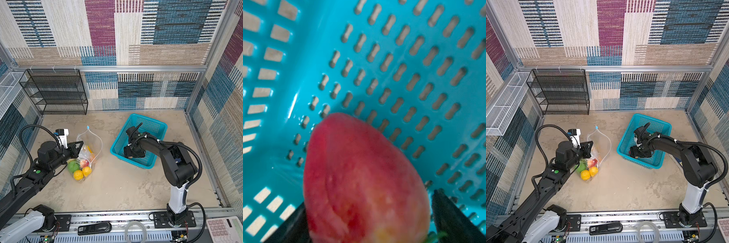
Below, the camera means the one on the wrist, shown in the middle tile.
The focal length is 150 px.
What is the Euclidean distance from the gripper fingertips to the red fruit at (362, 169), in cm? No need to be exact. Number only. 4
